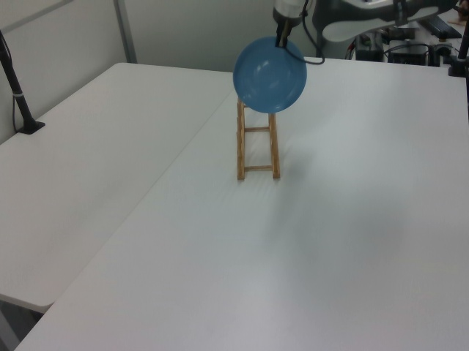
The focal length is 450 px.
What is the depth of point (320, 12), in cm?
85.7
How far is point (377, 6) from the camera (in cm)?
82.5
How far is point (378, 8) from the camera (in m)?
0.824
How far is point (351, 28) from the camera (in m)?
0.853
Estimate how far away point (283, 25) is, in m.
1.034
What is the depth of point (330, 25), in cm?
85.5
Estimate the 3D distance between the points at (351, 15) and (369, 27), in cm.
4.9
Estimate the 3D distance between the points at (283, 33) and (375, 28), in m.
0.261
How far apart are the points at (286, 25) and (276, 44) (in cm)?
5.8
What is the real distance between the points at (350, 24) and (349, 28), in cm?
1.0
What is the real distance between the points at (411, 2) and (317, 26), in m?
0.174
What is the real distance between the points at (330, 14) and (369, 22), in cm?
7.5
